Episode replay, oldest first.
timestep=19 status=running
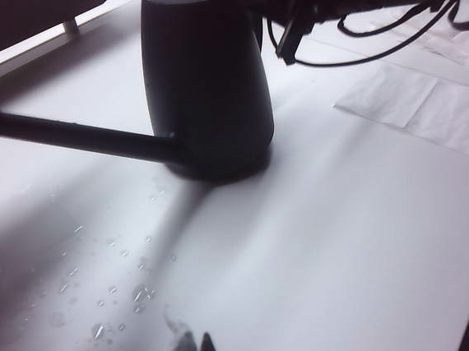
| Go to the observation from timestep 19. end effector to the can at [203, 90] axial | 30 cm |
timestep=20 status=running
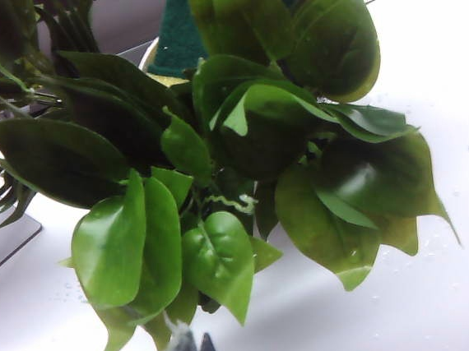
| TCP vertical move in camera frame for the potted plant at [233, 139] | up |
